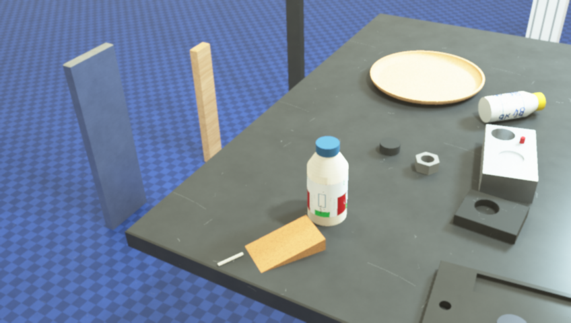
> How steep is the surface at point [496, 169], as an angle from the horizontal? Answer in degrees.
0°
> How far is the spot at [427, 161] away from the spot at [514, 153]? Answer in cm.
12.4 centimeters
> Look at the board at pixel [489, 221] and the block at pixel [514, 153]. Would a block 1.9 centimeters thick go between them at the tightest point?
nope
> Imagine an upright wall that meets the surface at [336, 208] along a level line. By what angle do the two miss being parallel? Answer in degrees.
0°
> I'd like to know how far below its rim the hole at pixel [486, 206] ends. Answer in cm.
1.2 centimeters
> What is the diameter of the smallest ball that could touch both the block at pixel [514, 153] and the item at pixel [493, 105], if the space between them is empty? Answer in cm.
5.8 centimeters
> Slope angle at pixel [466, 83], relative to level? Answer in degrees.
0°
